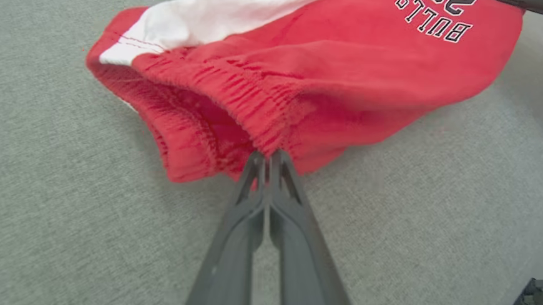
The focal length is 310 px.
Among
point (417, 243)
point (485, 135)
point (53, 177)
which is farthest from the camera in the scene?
point (485, 135)

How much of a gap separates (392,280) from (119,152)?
0.16m

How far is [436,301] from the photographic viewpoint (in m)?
0.17

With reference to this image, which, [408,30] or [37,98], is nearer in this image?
[37,98]

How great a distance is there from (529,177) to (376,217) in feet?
0.43

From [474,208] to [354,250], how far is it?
0.09 m

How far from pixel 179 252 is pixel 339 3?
216mm

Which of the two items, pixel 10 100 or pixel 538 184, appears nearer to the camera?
pixel 10 100

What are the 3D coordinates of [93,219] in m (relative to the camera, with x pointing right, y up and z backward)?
(-0.082, -0.031, -0.140)

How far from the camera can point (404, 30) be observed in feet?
0.77

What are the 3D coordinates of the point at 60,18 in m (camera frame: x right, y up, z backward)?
(-0.146, 0.092, -0.197)

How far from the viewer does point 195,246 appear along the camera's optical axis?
14.5 centimetres

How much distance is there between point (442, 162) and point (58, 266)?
0.722ft

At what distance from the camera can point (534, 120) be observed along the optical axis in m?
0.25

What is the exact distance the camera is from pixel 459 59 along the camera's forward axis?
0.23m

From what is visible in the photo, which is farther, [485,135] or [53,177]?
[485,135]

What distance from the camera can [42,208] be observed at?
5.40 inches

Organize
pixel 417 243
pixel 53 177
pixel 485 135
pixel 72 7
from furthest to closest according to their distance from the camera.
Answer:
pixel 485 135
pixel 72 7
pixel 417 243
pixel 53 177

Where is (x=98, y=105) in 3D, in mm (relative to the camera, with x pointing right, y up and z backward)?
(-97, 26, -166)

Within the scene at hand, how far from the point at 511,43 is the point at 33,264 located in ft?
1.08

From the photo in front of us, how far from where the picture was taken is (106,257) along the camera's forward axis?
13.5cm

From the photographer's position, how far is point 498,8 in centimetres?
24.1

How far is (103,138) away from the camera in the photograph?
6.22 inches
